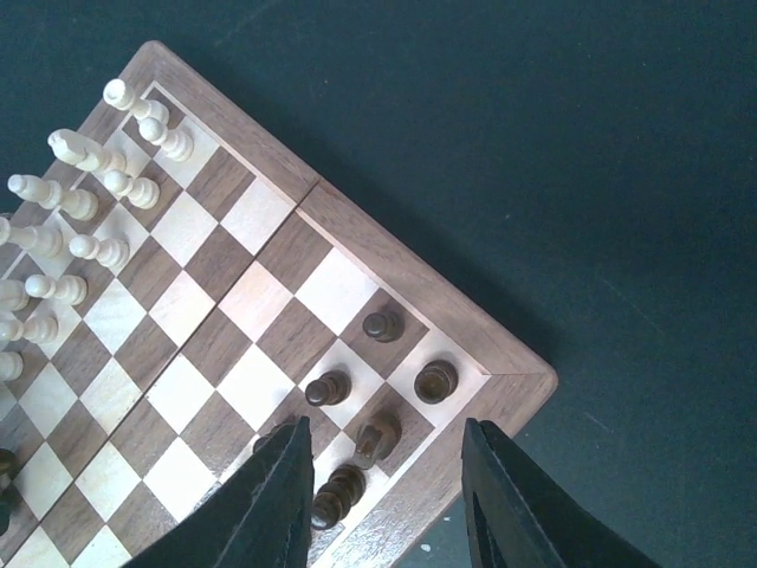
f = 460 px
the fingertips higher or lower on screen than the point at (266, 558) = higher
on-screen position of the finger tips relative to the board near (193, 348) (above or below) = below
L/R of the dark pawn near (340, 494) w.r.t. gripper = left
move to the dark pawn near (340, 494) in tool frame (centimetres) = left 1.8, down 8.6, forward 5.9
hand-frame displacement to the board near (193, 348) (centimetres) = left 9.6, down 5.9, forward 12.2
